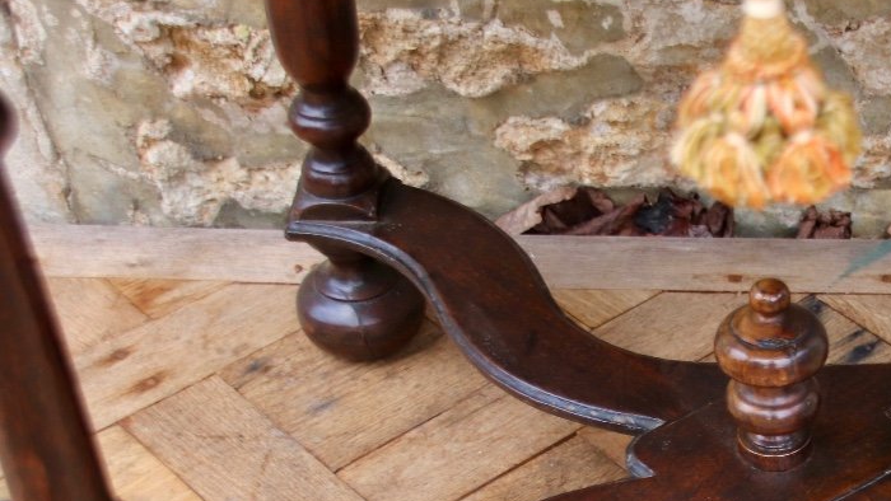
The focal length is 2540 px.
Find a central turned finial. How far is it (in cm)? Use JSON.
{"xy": [771, 375], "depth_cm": 145.9}
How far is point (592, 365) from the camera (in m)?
1.624
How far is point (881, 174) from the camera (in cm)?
197.1
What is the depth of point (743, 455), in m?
1.534
